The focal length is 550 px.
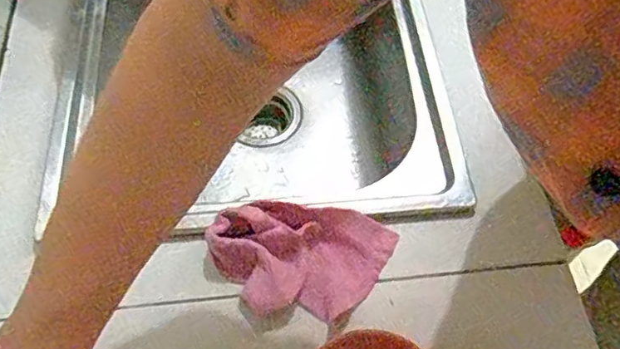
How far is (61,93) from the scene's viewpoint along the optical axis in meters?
0.556

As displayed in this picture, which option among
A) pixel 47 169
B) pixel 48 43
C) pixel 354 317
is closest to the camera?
pixel 354 317

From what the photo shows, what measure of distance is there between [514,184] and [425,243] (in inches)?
4.22

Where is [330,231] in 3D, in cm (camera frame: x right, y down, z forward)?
(1.7, 4.9, 46.8)

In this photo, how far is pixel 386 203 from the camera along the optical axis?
491 mm

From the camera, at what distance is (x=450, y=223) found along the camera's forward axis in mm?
485

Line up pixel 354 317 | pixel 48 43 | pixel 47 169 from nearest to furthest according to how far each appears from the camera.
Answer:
pixel 354 317 < pixel 47 169 < pixel 48 43

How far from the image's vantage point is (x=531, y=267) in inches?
18.35

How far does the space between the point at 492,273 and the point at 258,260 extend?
19.9 cm

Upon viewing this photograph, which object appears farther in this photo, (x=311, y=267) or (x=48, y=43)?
(x=48, y=43)

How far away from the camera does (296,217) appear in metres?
0.466

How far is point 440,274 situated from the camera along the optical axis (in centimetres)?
46.4

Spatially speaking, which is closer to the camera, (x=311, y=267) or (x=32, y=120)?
(x=311, y=267)

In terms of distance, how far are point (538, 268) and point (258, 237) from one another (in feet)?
0.789

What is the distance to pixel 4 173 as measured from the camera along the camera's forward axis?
20.25 inches

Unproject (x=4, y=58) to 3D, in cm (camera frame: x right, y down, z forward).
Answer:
(-31.8, -12.1, 57.6)

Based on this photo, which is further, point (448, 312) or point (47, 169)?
point (47, 169)

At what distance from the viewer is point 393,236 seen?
0.477m

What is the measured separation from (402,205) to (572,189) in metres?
0.199

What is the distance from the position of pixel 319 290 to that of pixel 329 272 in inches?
0.71

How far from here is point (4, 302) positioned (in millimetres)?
452

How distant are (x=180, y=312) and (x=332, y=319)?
12.4 cm

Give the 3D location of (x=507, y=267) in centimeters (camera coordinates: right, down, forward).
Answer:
(17.0, 8.0, 46.8)
